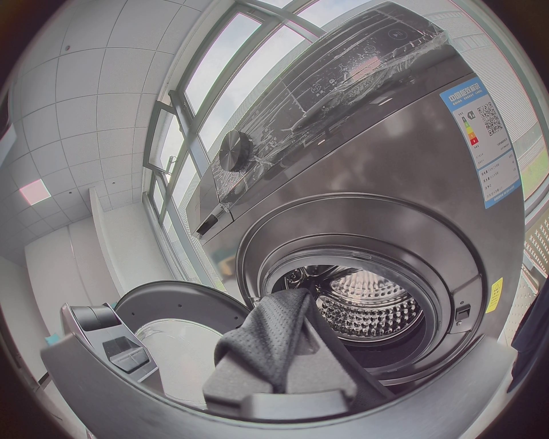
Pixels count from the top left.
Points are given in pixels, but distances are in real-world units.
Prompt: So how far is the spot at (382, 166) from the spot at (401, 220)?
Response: 5.7 cm

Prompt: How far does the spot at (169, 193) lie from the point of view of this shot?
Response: 237.0 cm

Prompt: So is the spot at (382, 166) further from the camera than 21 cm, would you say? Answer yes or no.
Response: no

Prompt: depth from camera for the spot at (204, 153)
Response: 147.1 cm

